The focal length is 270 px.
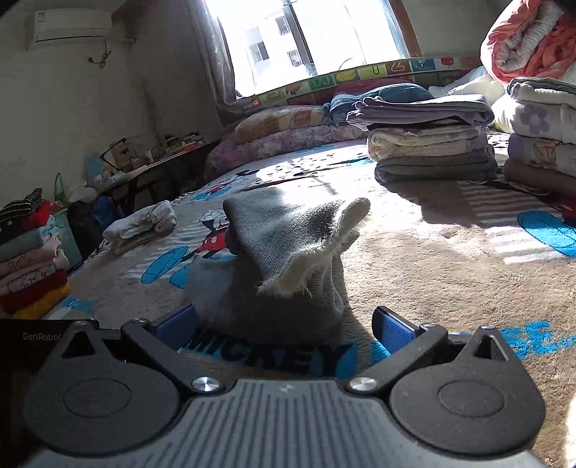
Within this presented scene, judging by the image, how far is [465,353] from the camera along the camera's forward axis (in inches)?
2.49

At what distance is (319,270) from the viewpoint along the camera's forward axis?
18.6cm

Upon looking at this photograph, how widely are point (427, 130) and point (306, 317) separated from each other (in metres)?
0.42

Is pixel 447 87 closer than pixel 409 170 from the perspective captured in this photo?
No

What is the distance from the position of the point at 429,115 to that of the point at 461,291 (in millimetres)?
345

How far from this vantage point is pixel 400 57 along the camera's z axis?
1.35 m

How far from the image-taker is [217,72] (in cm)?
154.4

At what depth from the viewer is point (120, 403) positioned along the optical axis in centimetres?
4.3

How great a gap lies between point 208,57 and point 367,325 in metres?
1.98

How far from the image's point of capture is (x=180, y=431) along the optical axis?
39 millimetres

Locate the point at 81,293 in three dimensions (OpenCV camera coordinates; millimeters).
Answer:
(-437, 108, 449)

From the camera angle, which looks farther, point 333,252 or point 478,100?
point 478,100

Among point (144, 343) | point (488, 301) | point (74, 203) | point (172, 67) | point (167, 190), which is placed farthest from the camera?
point (167, 190)

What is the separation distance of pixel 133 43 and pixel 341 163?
8.166ft

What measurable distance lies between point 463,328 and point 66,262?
2.332 feet

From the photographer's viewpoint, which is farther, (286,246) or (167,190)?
(167,190)

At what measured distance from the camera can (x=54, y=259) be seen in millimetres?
429

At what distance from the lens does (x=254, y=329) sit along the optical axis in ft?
0.72

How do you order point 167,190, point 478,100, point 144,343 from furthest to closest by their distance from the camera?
point 167,190, point 478,100, point 144,343

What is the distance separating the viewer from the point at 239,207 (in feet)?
0.88

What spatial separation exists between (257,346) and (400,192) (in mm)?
358

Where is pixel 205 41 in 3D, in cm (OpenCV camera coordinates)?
(-56.5, -143.2, 145.1)

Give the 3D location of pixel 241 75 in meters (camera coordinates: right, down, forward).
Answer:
(-0.310, -1.219, 1.655)
